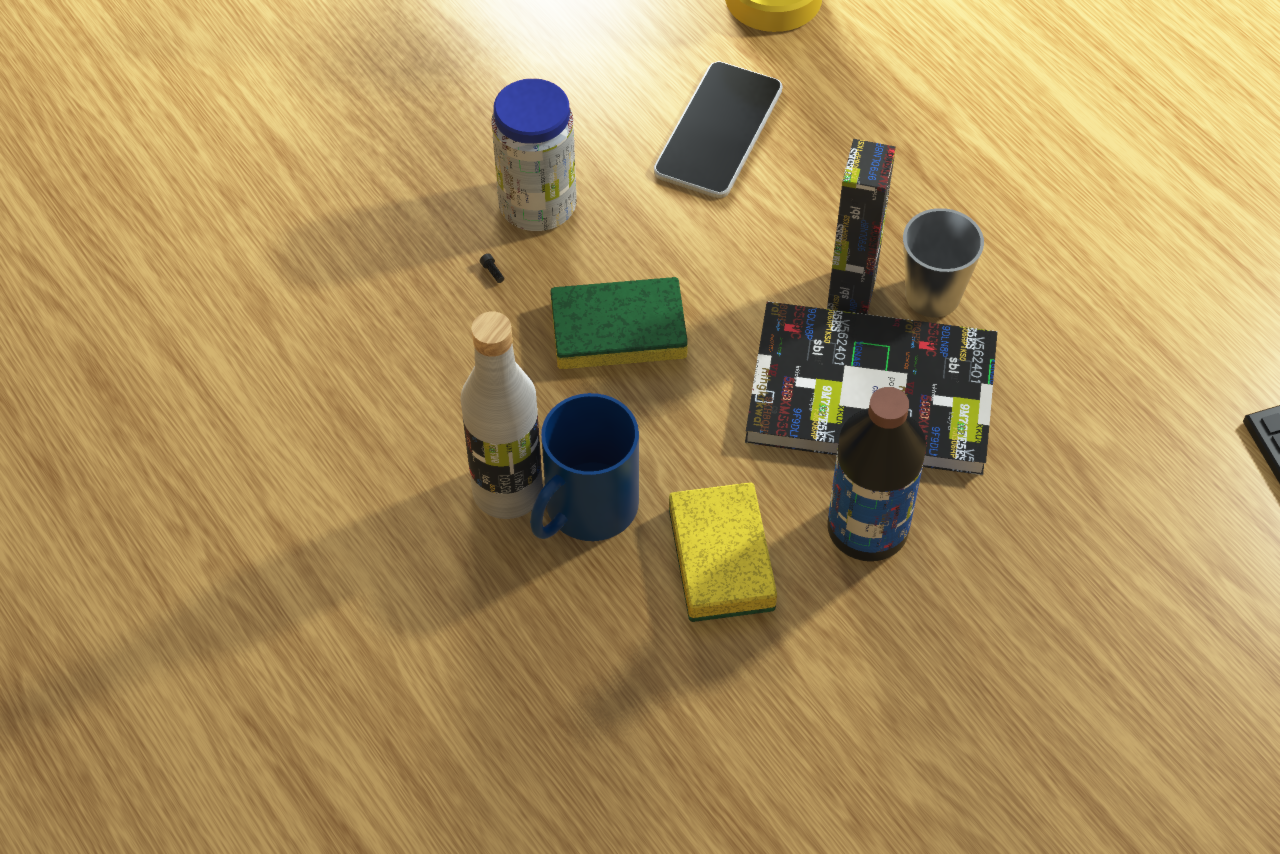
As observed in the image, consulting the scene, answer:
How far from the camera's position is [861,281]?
185.4cm

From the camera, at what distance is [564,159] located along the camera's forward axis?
188.1 centimetres

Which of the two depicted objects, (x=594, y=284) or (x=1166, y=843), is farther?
(x=594, y=284)

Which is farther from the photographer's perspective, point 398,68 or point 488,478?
point 398,68

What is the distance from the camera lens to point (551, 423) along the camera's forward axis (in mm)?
1724

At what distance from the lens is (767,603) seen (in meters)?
1.719

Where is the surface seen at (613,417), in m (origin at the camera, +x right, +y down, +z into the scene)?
(-0.022, -0.008, 1.741)

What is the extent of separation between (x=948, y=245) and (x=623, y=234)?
11.66 inches

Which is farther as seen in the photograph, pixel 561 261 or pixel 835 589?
pixel 561 261

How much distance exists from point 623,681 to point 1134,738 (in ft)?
1.329

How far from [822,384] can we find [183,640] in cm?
57.9

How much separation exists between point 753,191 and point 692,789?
0.603m

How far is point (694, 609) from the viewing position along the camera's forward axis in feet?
5.608

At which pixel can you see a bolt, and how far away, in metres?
(490, 265), 1.917 metres

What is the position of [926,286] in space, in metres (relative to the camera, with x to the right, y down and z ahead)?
(0.250, -0.123, 1.853)

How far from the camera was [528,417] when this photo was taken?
167.6 cm

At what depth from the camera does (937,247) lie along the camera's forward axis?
74.58 inches

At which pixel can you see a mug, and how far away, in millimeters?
(588, 447), 1788 millimeters

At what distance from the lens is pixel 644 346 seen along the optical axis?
185.0 cm
